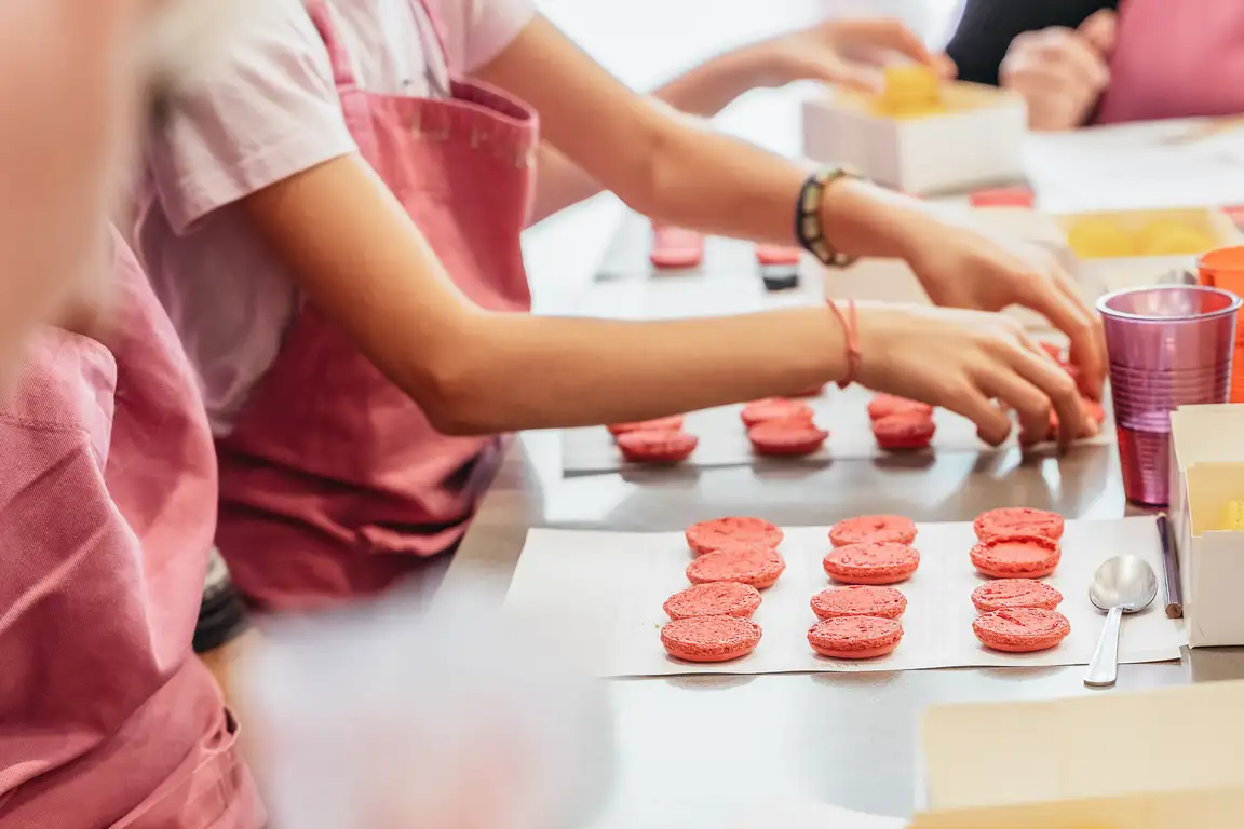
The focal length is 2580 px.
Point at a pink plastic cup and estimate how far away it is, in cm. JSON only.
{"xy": [1163, 371], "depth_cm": 147.9}
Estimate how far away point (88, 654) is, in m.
1.346
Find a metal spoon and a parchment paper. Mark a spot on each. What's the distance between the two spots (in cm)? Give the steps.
Metal spoon: at (1117, 602), depth ≈ 135.9 cm
Parchment paper: at (786, 614), depth ≈ 138.7 cm
Offset in the image plane ≈ 17.5 cm
Depth offset = 138.7 - 135.9 = 2.8 cm
Straight-line distance = √(offset in the image plane² + depth offset²) = √(17.5² + 2.8²) = 17.7 cm
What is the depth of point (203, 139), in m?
1.575
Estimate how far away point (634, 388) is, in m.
1.616
